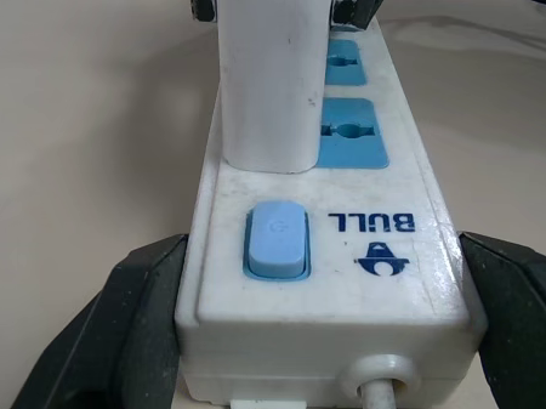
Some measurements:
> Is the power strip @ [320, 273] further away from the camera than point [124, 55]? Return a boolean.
False
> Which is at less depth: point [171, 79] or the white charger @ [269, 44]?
The white charger @ [269, 44].
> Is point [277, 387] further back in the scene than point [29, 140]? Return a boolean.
False
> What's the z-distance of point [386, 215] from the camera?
10.4 centimeters.
